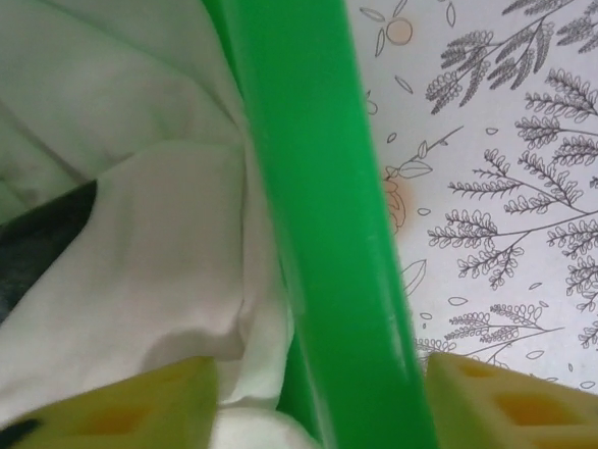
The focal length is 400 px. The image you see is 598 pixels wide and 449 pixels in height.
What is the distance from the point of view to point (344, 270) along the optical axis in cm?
9.7

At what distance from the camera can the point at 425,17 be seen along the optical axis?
5.45 inches

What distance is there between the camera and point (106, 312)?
0.415ft

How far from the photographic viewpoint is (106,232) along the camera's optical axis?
128 millimetres

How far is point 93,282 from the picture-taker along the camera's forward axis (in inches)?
4.97

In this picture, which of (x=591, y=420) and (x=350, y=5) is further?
(x=350, y=5)

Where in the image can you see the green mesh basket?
[310,185]

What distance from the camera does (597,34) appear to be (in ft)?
0.438

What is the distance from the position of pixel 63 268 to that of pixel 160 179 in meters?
0.041

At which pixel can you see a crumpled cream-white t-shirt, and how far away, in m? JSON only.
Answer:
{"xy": [137, 287], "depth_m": 0.127}

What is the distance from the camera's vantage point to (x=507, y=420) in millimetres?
61

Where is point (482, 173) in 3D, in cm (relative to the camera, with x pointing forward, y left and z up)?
(14.3, -6.7, 1.8)

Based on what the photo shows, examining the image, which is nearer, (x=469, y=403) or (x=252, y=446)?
(x=469, y=403)

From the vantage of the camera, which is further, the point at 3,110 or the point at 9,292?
the point at 3,110

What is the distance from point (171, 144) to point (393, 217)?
8.3cm

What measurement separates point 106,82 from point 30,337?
0.089 m

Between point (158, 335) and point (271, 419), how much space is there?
0.044m

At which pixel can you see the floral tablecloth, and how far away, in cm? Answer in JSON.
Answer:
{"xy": [513, 185], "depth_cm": 14.2}

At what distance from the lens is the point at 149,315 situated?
12.6cm

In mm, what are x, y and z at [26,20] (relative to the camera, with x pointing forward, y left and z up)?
(152, 103, 77)
